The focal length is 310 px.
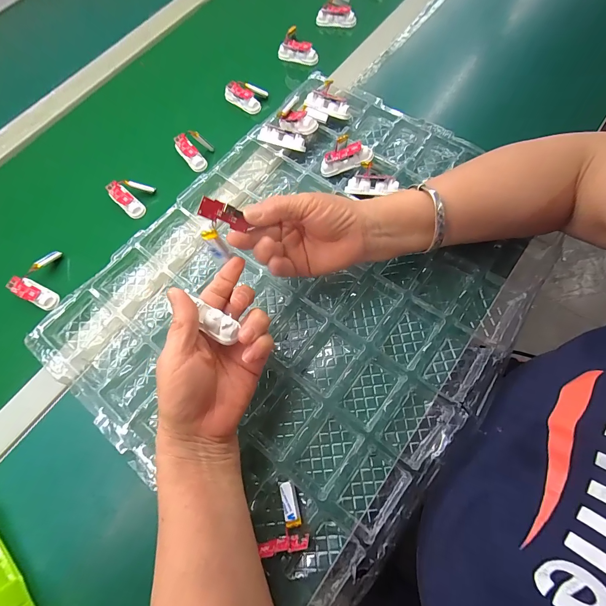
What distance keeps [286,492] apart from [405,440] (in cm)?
11.2

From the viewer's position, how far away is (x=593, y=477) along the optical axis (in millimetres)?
195

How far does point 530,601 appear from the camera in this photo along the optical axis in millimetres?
177

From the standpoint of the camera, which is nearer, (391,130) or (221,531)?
(221,531)

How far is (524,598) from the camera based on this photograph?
179 mm

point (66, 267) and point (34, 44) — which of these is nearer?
point (66, 267)

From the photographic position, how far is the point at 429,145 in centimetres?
38.5

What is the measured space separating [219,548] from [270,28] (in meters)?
1.070

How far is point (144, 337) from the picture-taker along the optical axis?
31.6 cm

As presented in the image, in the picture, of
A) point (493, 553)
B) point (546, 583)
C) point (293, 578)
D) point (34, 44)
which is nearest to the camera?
point (546, 583)

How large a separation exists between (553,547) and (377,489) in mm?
115

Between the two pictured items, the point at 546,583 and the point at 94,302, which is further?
the point at 94,302

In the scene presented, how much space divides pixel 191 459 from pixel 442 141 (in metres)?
0.426

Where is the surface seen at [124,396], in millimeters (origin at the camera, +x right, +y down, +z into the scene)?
(-175, 92, 306)

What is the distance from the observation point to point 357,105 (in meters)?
0.419

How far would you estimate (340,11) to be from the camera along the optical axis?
1.612ft

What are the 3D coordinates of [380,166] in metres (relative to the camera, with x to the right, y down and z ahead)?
(0.094, -0.165, 0.377)

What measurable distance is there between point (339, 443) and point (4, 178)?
589mm

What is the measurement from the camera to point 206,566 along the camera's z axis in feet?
0.663

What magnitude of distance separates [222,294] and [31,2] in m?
0.636

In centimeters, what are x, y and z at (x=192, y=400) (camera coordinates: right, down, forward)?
(-7.8, 6.8, 21.8)

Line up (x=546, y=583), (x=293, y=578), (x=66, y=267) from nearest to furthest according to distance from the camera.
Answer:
(x=546, y=583) → (x=293, y=578) → (x=66, y=267)

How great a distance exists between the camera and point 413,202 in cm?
27.6
